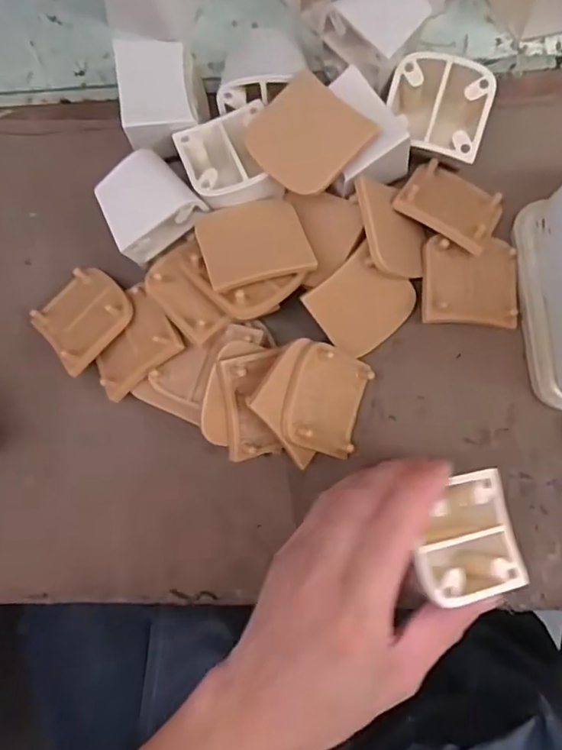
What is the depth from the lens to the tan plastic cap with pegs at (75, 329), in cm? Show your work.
Edge pixels: (51, 347), (117, 283)
True span parallel to the image plane: about 5.0 cm
Span in pixels = sqrt((117 - 51)^2 + (347 - 283)^2) = 92 px
Focal length: about 570 px
Distance from the camera = focal length * true span / span in pixels = 570 * 5.0 / 92 = 31.0 cm
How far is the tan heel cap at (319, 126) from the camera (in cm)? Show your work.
Edge pixels: (341, 99), (269, 176)
True span parallel to the image plane: about 5.3 cm
Span in pixels = sqrt((341 - 269)^2 + (176 - 99)^2) = 105 px
Distance from the camera = focal length * true span / span in pixels = 570 * 5.3 / 105 = 28.8 cm
